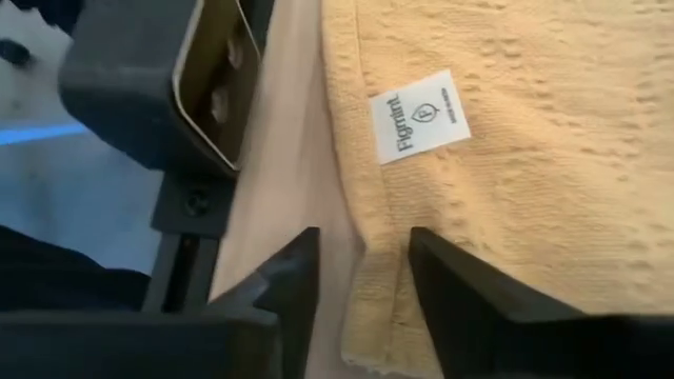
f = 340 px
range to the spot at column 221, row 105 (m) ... 0.094
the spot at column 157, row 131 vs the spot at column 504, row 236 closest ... spot at column 157, row 131
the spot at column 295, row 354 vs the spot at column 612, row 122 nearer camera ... spot at column 295, row 354
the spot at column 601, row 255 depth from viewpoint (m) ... 0.104
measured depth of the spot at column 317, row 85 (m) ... 0.124
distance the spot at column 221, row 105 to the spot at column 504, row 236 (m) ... 0.095
